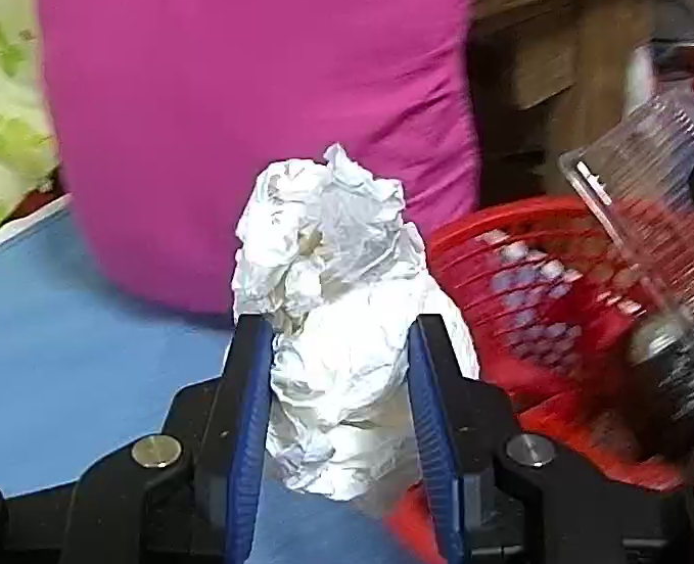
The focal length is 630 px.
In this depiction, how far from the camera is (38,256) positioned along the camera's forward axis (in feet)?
2.16

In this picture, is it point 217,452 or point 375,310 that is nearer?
point 217,452

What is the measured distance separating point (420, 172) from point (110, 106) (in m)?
0.22

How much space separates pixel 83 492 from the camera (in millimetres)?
73

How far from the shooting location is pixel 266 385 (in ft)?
0.36

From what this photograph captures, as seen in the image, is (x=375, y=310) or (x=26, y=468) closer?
(x=375, y=310)

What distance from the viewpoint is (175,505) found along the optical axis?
7.9 centimetres

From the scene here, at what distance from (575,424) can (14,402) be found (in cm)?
43.0

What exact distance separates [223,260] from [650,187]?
303mm

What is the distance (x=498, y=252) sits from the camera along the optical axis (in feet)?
1.18

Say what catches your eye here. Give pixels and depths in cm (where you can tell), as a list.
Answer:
- magenta pillow [263,44]: 33.2 cm
- crumpled foil wad [334,320]: 12.0 cm
- red mesh basket [549,289]

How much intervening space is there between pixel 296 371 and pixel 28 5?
2.536 feet

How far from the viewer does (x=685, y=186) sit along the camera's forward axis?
0.564 feet

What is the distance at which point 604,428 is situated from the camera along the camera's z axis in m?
0.30

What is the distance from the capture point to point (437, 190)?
1.215 feet

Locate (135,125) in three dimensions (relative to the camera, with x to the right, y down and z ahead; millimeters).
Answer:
(-143, -102, 395)

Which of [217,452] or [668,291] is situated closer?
[217,452]

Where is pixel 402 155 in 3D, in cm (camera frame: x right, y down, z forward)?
(3.1, -7.1, 34.7)
